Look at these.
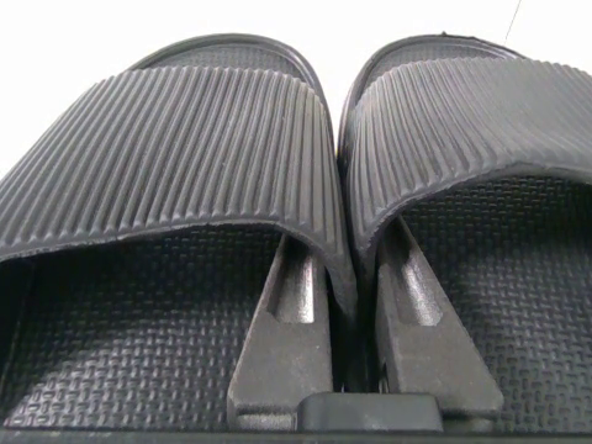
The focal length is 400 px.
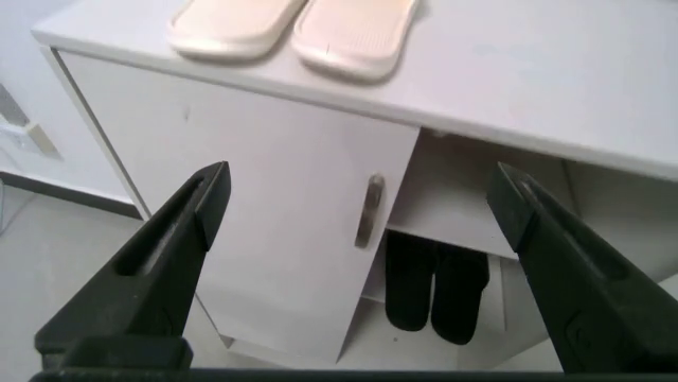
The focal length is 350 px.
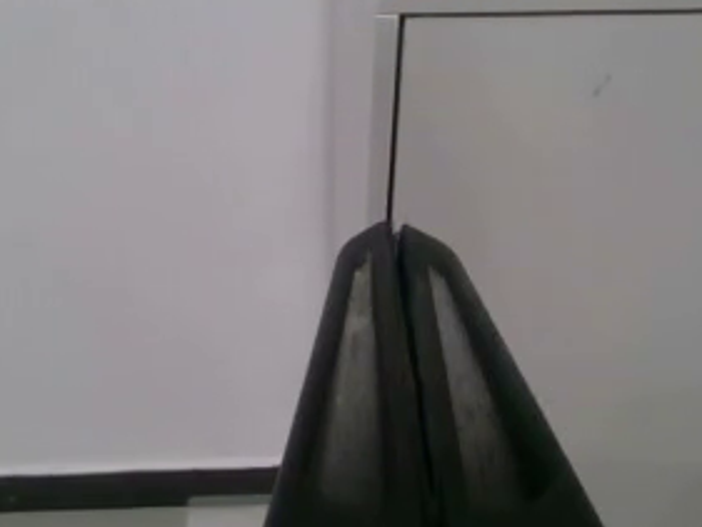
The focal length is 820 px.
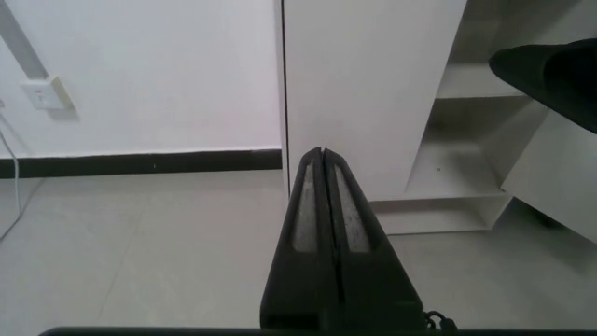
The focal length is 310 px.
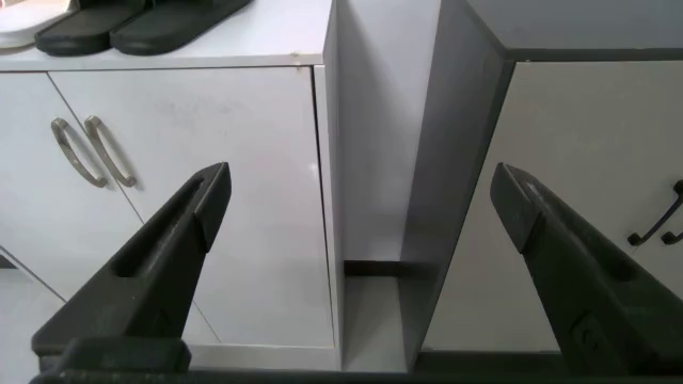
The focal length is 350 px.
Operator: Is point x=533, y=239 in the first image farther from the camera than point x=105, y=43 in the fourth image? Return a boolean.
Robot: False
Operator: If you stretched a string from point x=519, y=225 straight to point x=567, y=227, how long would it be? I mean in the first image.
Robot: 1.4 centimetres.
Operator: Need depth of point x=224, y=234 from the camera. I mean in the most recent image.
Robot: 49.1 centimetres.
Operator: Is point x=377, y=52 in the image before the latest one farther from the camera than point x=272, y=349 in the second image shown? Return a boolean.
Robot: False
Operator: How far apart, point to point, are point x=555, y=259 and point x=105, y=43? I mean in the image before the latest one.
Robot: 103.7 centimetres.
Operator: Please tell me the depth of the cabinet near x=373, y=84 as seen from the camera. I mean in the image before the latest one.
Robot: 42.4 centimetres.
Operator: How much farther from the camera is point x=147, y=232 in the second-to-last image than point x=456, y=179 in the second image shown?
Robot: 20.4 centimetres.
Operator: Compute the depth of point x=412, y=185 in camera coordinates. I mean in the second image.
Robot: 45.5 centimetres.
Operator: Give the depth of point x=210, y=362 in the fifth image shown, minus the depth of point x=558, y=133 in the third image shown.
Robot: 46.3 centimetres.
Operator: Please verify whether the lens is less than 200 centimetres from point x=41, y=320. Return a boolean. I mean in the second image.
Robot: True
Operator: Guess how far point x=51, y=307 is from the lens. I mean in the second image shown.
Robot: 80.9 centimetres.
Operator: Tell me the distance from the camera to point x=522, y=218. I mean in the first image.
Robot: 11.2 centimetres.
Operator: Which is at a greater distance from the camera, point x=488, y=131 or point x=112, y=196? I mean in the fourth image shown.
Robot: Point x=112, y=196.
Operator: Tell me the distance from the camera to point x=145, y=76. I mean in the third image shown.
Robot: 56.6 centimetres.
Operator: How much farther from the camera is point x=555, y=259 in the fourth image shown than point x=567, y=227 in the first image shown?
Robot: 51.4 centimetres.
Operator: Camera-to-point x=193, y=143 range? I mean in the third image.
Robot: 60.0 centimetres.
